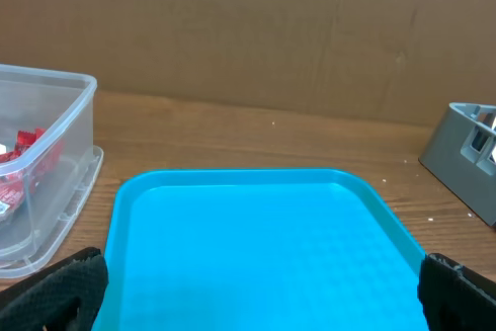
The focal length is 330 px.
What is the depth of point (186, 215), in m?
0.345
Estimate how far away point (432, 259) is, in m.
0.090
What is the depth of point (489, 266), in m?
0.356
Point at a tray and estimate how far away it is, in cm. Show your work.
Position in the image: (261, 249)
Opposite edges: (106, 250), (421, 249)
Apparent size = sqrt((421 - 106)^2 + (250 - 249)^2) = 315 px
Physical size: about 30.2 cm
Depth = focal length * physical size / apparent size = 330 * 30.2 / 315 = 31.6 cm
